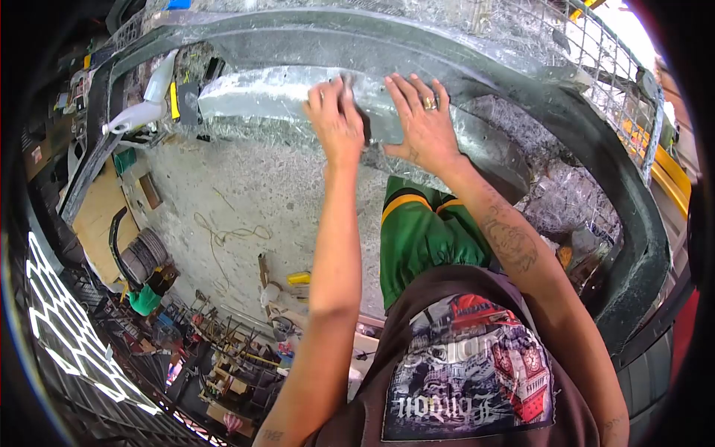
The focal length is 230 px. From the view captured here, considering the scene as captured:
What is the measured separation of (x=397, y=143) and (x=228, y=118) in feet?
1.504

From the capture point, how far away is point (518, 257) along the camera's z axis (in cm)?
24.4

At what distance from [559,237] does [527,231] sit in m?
0.328

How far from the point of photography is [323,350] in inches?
9.94

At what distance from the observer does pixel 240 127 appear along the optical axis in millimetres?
495

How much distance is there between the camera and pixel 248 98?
37.6 cm

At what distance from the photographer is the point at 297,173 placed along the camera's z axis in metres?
1.434

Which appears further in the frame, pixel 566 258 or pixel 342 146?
pixel 566 258

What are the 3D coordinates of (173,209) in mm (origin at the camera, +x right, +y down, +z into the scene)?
(-2307, -290, 2186)

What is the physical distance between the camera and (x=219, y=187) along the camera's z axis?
168.4 centimetres

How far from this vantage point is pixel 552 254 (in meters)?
0.212

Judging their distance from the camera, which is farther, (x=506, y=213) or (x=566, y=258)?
(x=566, y=258)

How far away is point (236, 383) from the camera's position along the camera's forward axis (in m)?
3.231

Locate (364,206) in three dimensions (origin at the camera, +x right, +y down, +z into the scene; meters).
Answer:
(0.052, -0.165, 1.443)

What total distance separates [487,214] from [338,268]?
22.9 centimetres

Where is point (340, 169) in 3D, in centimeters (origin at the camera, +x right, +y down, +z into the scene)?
(-2.4, -9.5, 33.6)

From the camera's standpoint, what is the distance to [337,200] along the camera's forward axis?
0.339m

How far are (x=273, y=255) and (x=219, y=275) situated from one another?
1475mm

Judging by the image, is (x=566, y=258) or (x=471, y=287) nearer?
(x=471, y=287)

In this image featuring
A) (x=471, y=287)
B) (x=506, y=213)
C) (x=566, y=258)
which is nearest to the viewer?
(x=506, y=213)

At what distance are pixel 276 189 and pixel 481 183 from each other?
1.484m

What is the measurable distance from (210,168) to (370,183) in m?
1.371

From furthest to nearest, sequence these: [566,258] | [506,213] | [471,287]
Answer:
[566,258] > [471,287] > [506,213]
